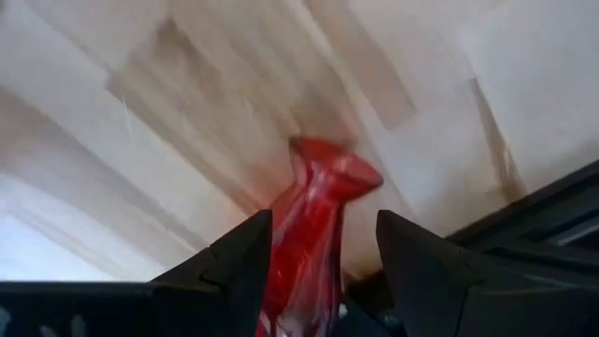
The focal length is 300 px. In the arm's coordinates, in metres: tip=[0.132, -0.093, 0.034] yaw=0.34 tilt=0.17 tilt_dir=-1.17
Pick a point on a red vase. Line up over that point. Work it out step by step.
Red vase: at (335, 177)
Where the gripper would land: (323, 178)
Gap right in the picture ≈ 0.005 m
Gap up in the picture ≈ 0.000 m
Picture right, in the arm's axes = (cos(yaw), sin(yaw)) = (cos(0.34), sin(0.34)) = (0.943, 0.333)
Picture up, in the arm's axes = (-sin(yaw), cos(yaw)) = (-0.333, 0.943)
Move = gap right * picture right + gap up * picture up = 0.005 * (0.943, 0.333) + 0.000 * (-0.333, 0.943) = (0.005, 0.002) m
New position = tip + move = (0.132, -0.093) + (0.005, 0.002) = (0.137, -0.091) m
Distance to move = sqrt(0.005^2 + 0.002^2) = 0.005 m
Already lined up (within 0.02 m)? 0.005 < 0.02, so yes
